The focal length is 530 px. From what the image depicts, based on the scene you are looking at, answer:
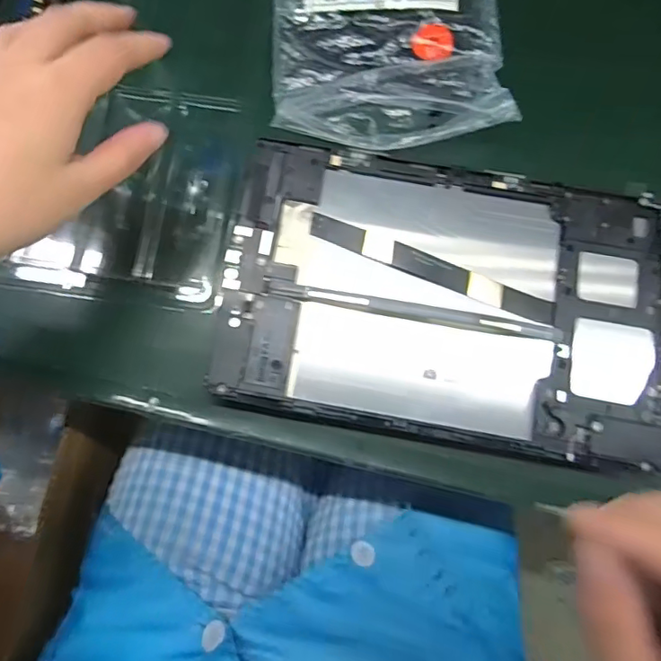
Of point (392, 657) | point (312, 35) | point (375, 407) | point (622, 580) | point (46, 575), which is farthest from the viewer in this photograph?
point (46, 575)

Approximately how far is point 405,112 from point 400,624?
0.369 metres

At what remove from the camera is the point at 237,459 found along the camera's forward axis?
0.479 m

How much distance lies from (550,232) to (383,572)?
0.965 ft

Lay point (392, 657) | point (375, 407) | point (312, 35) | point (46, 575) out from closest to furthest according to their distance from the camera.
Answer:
point (375, 407)
point (312, 35)
point (392, 657)
point (46, 575)

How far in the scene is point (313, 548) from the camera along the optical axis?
48.3 cm

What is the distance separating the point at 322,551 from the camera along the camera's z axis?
1.560ft

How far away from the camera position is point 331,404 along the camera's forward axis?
283 millimetres

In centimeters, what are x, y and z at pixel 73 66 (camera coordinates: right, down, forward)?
(-10.1, -10.3, 18.9)

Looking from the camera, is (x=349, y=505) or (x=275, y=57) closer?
(x=275, y=57)

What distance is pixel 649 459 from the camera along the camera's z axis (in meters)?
0.287

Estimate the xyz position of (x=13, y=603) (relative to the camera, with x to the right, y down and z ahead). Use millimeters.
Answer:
(-265, 224, 445)

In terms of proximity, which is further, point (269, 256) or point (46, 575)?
point (46, 575)

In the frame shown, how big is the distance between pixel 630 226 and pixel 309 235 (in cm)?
18.0

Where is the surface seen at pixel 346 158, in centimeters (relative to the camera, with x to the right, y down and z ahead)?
(0.8, -10.0, 29.6)

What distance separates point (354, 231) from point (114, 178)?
0.132 metres

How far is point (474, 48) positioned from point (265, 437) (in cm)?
27.3

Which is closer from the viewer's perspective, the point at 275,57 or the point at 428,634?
the point at 275,57

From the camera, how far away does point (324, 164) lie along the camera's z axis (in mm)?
296

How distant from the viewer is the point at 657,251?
30.1cm

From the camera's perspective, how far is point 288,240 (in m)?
0.290

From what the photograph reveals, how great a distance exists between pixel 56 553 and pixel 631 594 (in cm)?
47.9

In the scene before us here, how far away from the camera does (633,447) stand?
286 millimetres
